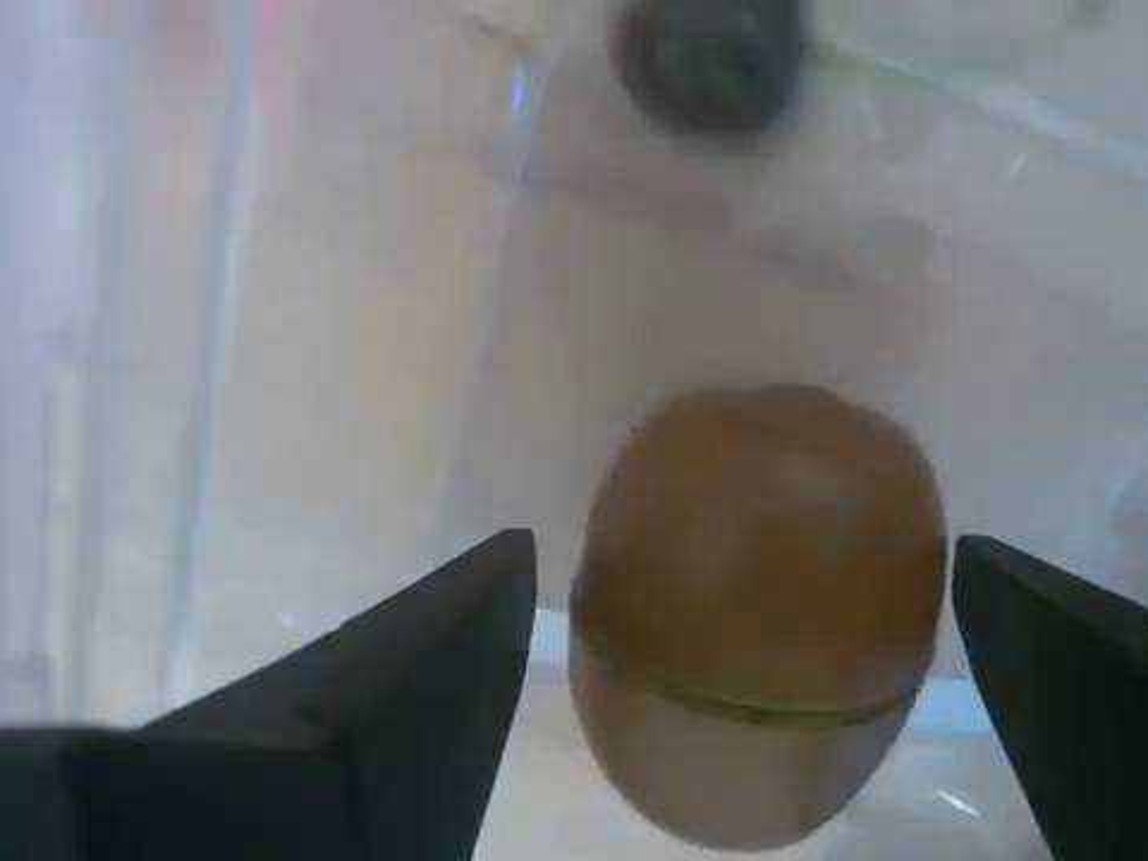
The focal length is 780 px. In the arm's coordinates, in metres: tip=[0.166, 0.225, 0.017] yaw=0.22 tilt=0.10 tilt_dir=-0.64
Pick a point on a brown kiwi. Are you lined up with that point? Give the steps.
Brown kiwi: at (756, 611)
Where the gripper would land: (759, 563)
Offset right in the image ≈ -0.002 m
Offset up in the image ≈ 0.003 m
Image right, in the arm's axes = (cos(yaw), sin(yaw)) = (cos(0.22), sin(0.22)) = (0.976, 0.218)
Image up, in the arm's axes = (-sin(yaw), cos(yaw)) = (-0.218, 0.976)
Move = offset right · image right + offset up · image up = -0.002 · (0.976, 0.218) + 0.003 · (-0.218, 0.976) = (-0.003, 0.002) m
Target = tip + move = (0.166, 0.225) + (-0.003, 0.002) = (0.163, 0.227) m
Length of the move = √((-0.003)² + 0.002²) = 0.004 m
Lined up (within 0.02 m)? 0.004 < 0.02, so yes
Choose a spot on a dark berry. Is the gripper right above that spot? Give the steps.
Dark berry: at (697, 58)
Where the gripper would land: (759, 563)
Offset right in the image ≈ -0.006 m
Offset up in the image ≈ 0.065 m
Image right, in the arm's axes = (cos(yaw), sin(yaw)) = (cos(0.22), sin(0.22)) = (0.976, 0.218)
Image up, in the arm's axes = (-sin(yaw), cos(yaw)) = (-0.218, 0.976)
Move = offset right · image right + offset up · image up = -0.006 · (0.976, 0.218) + 0.065 · (-0.218, 0.976) = (-0.020, 0.062) m
Target = tip + move = (0.166, 0.225) + (-0.020, 0.062) = (0.146, 0.287) m
Length of the move = √((-0.020)² + 0.062²) = 0.065 m
Lined up (within 0.02 m)? 0.065 ≥ 0.02, so no
